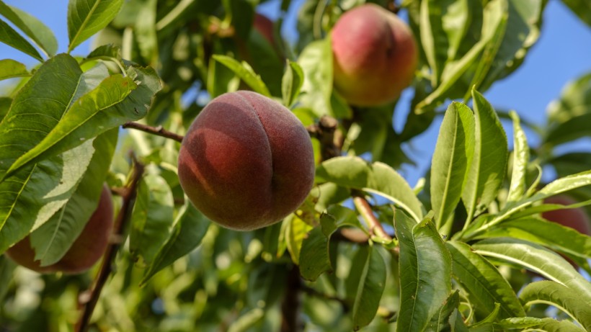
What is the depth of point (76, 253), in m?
0.695
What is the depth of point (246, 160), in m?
0.608
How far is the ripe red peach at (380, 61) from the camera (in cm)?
80.4
